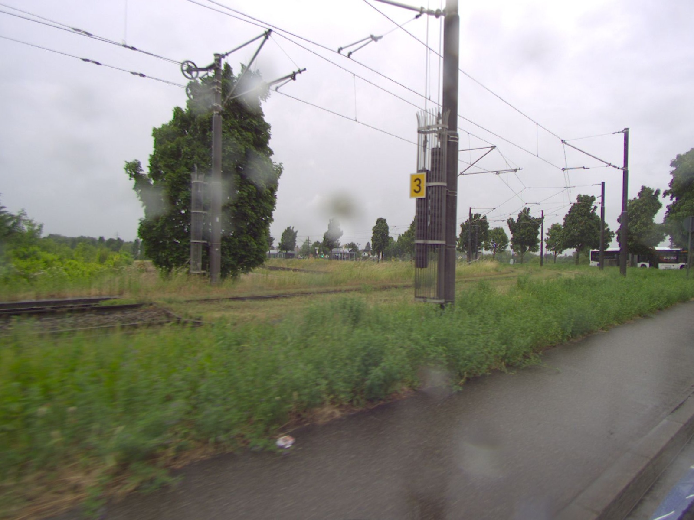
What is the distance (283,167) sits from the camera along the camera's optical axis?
21.1 metres

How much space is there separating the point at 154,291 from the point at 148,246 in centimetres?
685

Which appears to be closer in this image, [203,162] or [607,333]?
[607,333]

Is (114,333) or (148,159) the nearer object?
(114,333)

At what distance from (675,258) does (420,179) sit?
57.5 m

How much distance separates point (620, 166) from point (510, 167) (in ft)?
17.0

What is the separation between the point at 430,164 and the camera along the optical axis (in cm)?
710

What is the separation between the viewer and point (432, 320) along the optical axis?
7.29 metres

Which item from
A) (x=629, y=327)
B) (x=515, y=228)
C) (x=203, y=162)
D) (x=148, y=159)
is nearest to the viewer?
(x=629, y=327)

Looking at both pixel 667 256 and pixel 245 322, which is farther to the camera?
pixel 667 256

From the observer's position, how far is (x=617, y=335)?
7.26m

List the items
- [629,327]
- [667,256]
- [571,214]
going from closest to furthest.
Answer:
[629,327] < [667,256] < [571,214]

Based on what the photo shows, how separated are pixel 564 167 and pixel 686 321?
1440 centimetres

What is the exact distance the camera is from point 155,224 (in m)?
17.8

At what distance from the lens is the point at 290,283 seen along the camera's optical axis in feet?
50.4

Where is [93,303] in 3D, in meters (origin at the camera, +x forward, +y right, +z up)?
(9.58, -5.53, -0.93)

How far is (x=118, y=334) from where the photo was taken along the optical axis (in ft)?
24.0

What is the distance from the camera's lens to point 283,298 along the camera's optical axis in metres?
10.6

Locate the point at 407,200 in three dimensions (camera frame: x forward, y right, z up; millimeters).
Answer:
(7178, 1018, 955)

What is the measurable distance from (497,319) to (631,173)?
17554 mm

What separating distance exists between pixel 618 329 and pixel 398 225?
14.8 feet

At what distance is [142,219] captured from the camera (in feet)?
59.7

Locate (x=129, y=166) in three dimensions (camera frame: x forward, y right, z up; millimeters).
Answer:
(17814, -8864, 3692)
